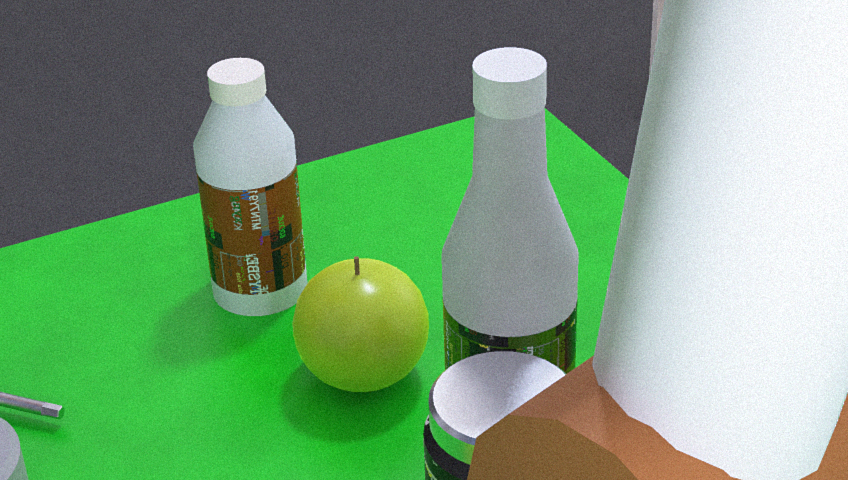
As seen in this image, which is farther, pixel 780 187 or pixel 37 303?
pixel 37 303

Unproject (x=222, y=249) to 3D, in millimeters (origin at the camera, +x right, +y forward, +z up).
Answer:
(-111, 859, -5)

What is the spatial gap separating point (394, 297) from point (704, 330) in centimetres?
36.5

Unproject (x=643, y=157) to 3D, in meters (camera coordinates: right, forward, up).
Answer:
(0.061, 0.435, 0.023)

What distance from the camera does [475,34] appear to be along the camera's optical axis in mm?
3008

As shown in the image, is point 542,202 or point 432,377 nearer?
point 542,202

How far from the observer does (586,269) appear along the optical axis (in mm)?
906

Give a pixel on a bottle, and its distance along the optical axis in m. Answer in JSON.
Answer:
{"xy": [249, 194], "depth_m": 0.833}

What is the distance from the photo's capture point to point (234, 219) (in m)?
0.84

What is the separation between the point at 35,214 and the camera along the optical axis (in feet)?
8.28

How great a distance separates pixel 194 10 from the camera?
313.6 cm

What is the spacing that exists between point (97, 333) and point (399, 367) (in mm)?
187

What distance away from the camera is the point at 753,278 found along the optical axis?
0.42 m

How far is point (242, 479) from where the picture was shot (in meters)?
0.77

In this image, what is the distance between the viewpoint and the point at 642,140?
1.439ft

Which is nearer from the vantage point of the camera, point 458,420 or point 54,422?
point 458,420

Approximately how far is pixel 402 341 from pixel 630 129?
1951 mm

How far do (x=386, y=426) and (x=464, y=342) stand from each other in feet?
0.43
